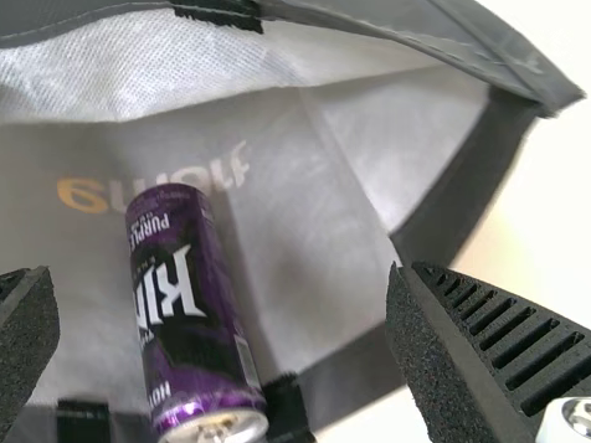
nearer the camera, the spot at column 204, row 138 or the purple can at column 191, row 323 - the purple can at column 191, row 323
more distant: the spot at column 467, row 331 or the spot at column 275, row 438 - the spot at column 275, row 438
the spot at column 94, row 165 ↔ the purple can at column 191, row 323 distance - 18 cm
